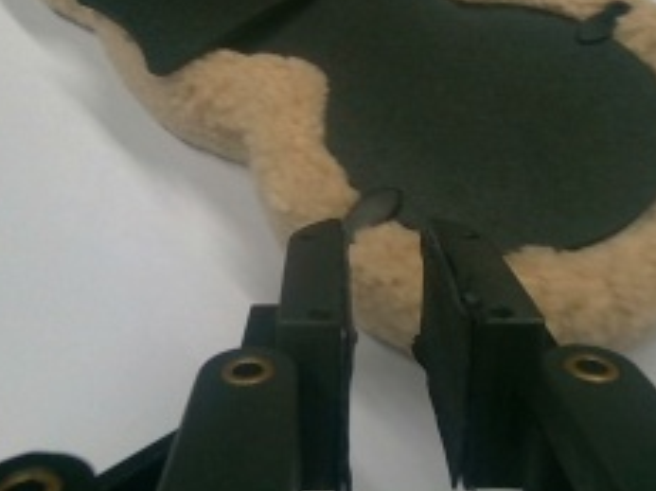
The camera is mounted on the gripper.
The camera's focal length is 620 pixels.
farther from camera (the surface at [413, 398] vs the surface at [205, 92]): the surface at [205, 92]
the surface at [274, 95] depth value: 167 mm
the surface at [66, 341] z distance from camera: 160 mm
